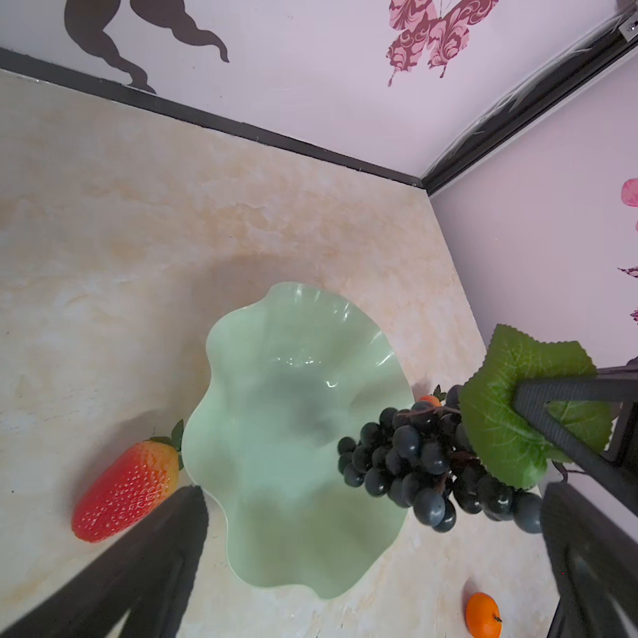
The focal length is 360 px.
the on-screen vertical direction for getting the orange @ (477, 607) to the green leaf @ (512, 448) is up
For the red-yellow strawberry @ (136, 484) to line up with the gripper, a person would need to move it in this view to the right.
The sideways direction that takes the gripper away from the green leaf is left.
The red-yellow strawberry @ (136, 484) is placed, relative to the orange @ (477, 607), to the left in this shot.
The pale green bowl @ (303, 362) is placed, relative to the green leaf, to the left in this shot.
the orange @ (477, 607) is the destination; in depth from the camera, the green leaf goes farther
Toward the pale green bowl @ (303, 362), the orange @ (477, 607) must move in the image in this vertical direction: up.
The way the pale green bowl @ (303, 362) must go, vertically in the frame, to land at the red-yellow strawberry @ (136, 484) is down.
